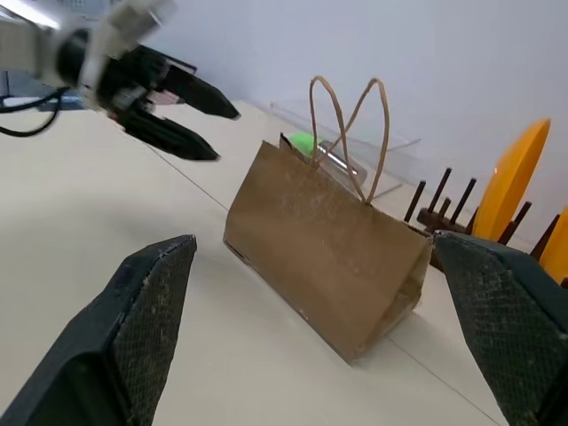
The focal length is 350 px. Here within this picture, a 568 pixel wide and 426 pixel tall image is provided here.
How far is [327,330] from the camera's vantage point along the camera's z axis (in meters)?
0.303

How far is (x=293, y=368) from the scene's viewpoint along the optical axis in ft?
0.904

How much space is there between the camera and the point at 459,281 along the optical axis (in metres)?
0.088

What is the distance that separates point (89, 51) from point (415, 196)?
39.7 cm

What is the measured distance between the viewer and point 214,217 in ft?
1.410

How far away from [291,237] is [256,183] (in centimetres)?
7.0

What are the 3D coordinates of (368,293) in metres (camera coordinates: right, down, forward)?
(0.072, 0.065, 0.280)

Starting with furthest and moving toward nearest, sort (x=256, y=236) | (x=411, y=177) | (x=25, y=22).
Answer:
(x=411, y=177), (x=256, y=236), (x=25, y=22)

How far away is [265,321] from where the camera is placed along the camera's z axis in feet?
1.018

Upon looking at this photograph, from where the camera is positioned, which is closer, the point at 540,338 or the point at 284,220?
the point at 540,338

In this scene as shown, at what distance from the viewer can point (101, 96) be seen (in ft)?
0.872

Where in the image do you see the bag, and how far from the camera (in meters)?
(329, 240), 0.305 meters

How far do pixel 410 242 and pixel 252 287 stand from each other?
6.22 inches

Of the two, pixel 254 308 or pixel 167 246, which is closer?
pixel 167 246

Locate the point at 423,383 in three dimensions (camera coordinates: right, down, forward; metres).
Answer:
(0.120, 0.143, 0.287)

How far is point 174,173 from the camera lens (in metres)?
0.505

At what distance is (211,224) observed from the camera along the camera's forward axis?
1.370 feet

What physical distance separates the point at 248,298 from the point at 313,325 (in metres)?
0.065
